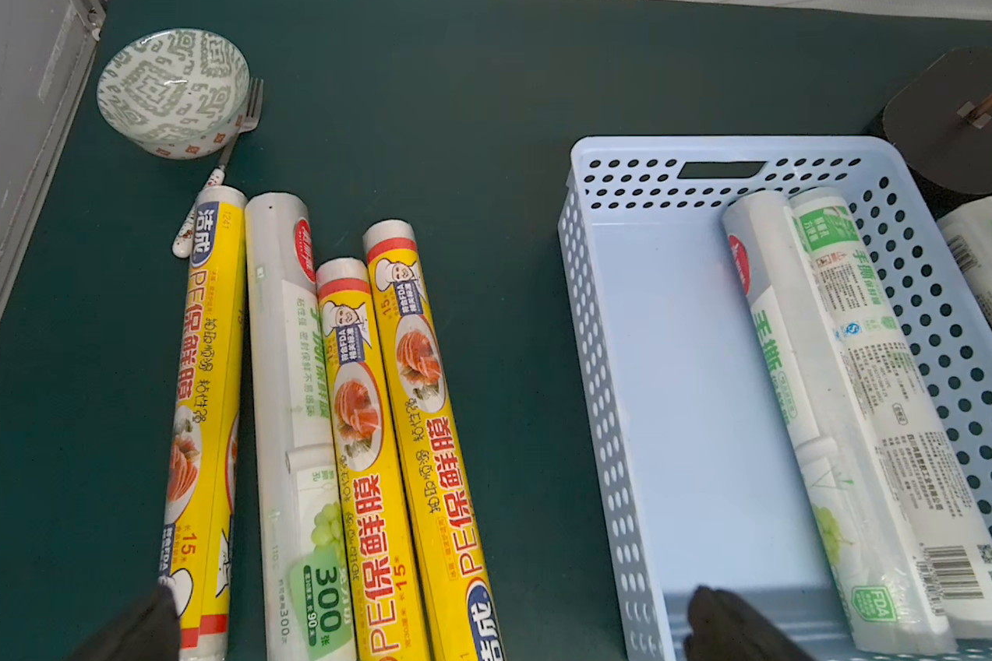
Need depth of the light blue basket @ (697, 398) from the camera. In mm, please. 385 mm.
Tell me which way, left or right, the TCP should go for the light blue basket @ (697, 398). Right.
